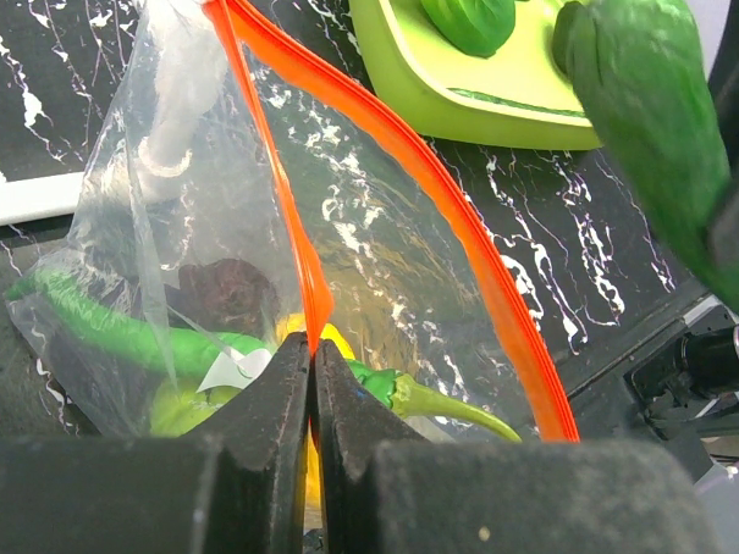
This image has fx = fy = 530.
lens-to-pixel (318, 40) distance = 49.9 cm.
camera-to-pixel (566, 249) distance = 55.5 cm.
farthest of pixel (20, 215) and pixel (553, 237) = Pixel (553, 237).
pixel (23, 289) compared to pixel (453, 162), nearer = Pixel (23, 289).
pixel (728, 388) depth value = 52.5 cm.
